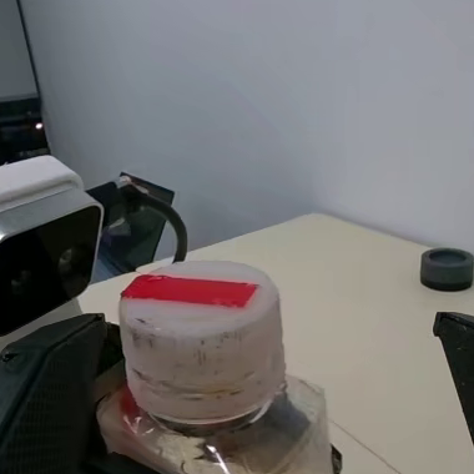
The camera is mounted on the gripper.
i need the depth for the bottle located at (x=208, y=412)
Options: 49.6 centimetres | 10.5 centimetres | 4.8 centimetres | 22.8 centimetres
10.5 centimetres
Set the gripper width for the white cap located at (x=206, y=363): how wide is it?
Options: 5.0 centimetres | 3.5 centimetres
3.5 centimetres
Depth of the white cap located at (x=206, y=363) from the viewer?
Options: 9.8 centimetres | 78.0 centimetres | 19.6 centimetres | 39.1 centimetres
9.8 centimetres
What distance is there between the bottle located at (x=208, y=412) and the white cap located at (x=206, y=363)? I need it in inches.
0.5 inches
